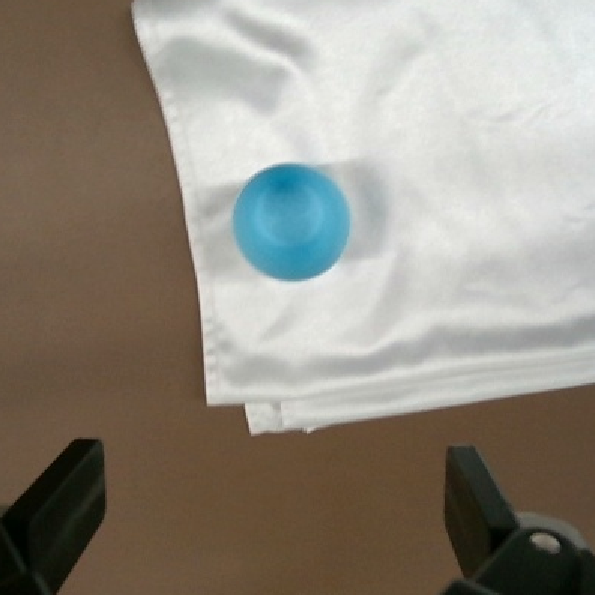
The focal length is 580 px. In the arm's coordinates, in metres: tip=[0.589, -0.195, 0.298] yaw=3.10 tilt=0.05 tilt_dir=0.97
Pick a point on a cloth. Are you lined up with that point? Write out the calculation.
Cloth: pixel (540, 98)
Spot straight below the gripper: (310, 280)
Gap right in the image ≈ 0.174 m
Gap up in the image ≈ 0.136 m
Image right, in the arm's axes = (cos(yaw), sin(yaw)) = (cos(3.10), sin(3.10)) = (-0.999, 0.042)
Image up, in the arm's axes = (-sin(yaw), cos(yaw)) = (-0.042, -0.999)
Move = gap right × image right + gap up × image up = 0.174 × (-0.999, 0.042) + 0.136 × (-0.042, -0.999) = (-0.180, -0.129) m
Goal = tip + move = (0.589, -0.195) + (-0.180, -0.129) = (0.409, -0.324) m
Distance to move = √((-0.180)² + (-0.129)²) = 0.221 m
Lined up (within 0.02 m)? 0.221 ≥ 0.02, so no
